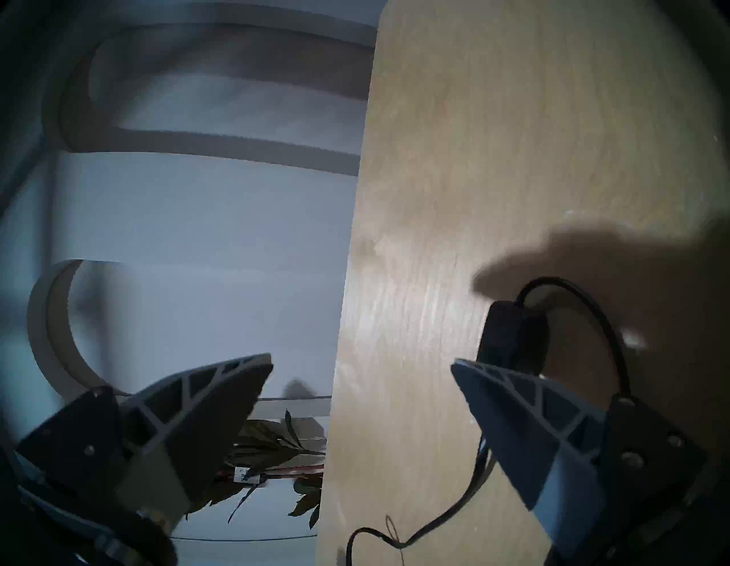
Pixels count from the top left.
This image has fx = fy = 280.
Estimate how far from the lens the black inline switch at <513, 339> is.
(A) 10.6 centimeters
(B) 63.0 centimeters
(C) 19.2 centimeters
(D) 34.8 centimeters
A
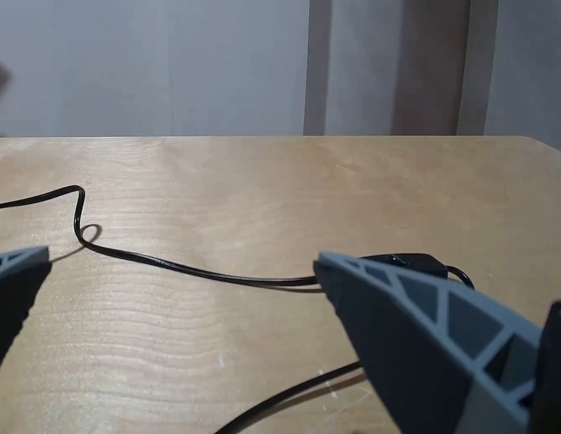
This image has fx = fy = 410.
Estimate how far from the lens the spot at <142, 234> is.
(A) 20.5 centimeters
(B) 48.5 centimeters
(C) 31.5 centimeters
C
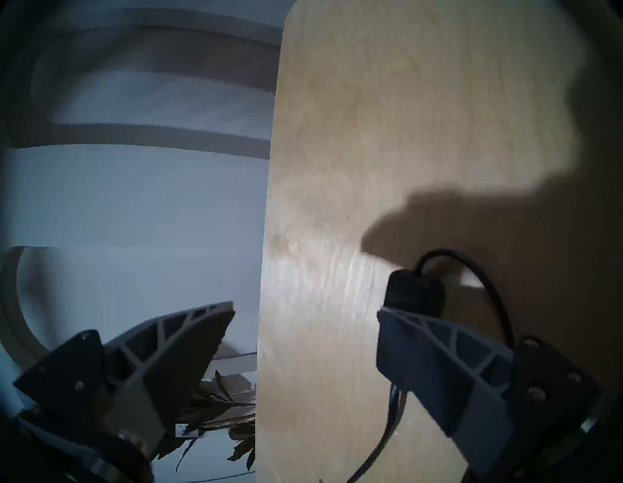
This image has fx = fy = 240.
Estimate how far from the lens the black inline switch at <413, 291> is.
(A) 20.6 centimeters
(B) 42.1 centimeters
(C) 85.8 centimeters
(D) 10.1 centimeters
D
